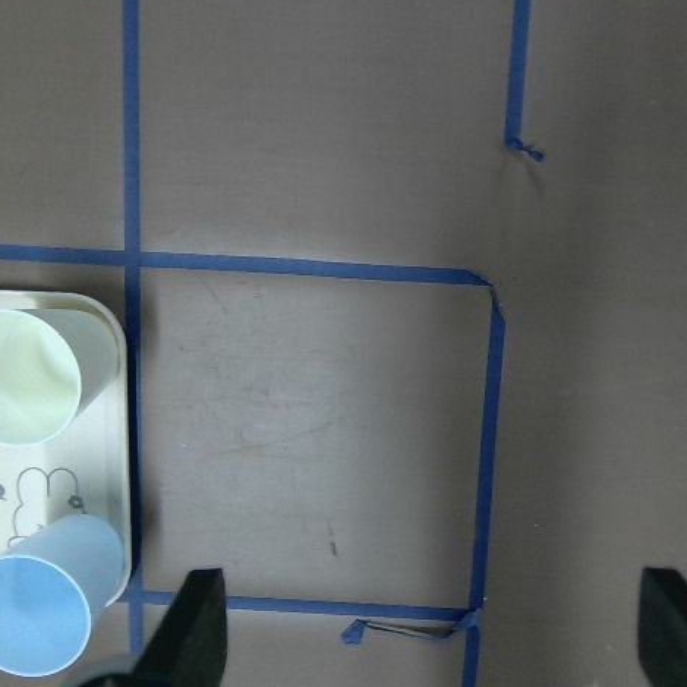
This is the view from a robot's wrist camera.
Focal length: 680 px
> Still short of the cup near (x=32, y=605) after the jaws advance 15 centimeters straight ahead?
yes
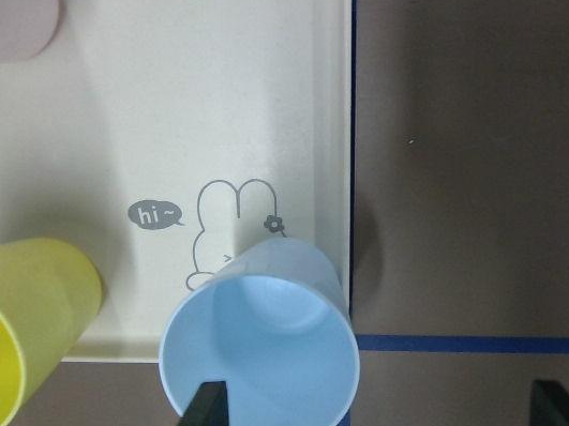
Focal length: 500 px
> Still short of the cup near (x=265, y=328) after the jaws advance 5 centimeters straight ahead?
yes
